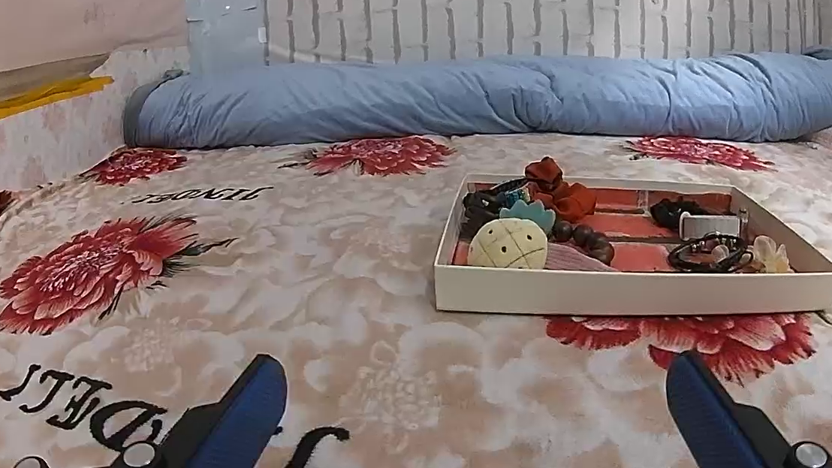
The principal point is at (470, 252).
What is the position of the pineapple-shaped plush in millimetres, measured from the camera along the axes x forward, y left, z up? (329, -27, -11)
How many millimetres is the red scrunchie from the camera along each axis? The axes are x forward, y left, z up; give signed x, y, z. (477, -91, 40)
